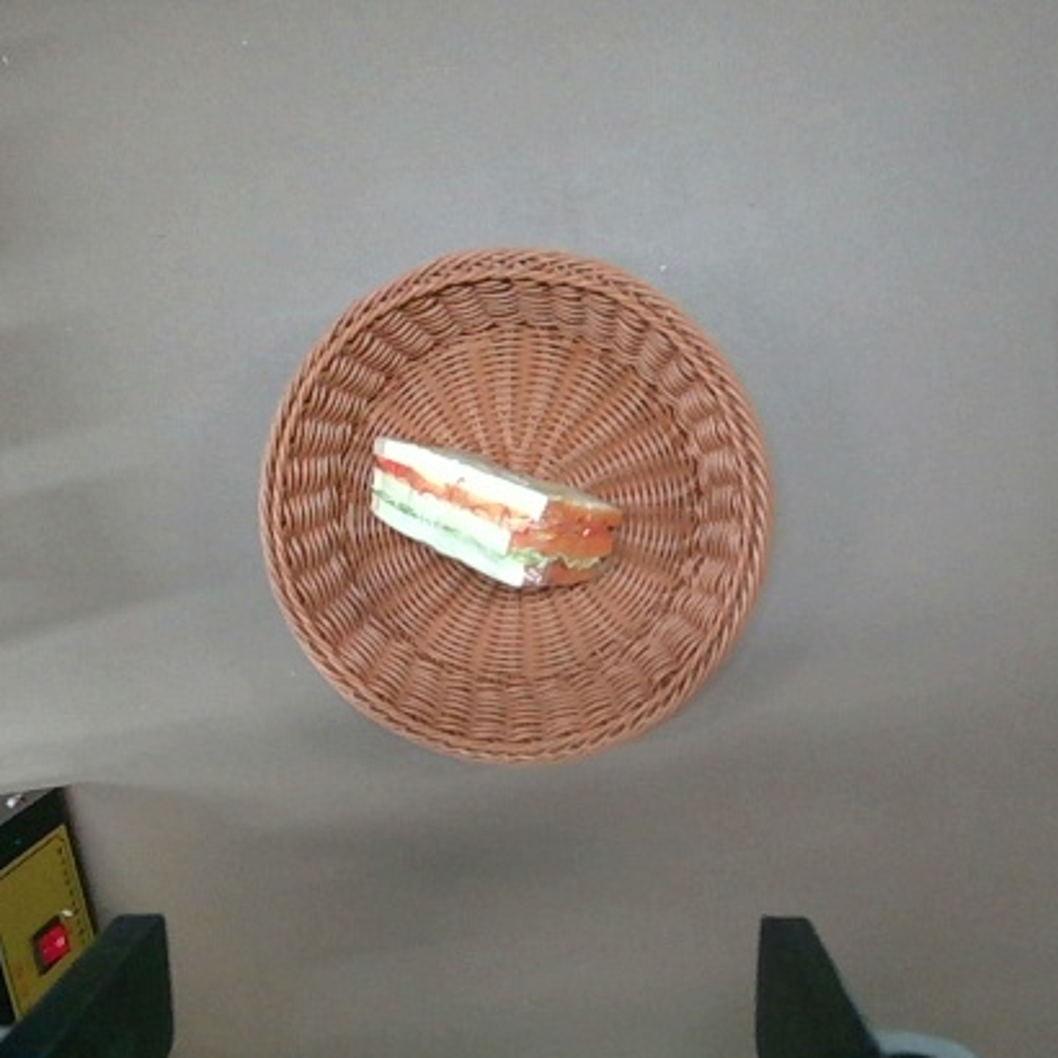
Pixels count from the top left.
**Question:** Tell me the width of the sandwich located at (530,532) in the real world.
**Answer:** 2in

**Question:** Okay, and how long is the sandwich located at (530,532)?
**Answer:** 6in

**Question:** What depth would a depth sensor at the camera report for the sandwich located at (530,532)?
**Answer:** 20in

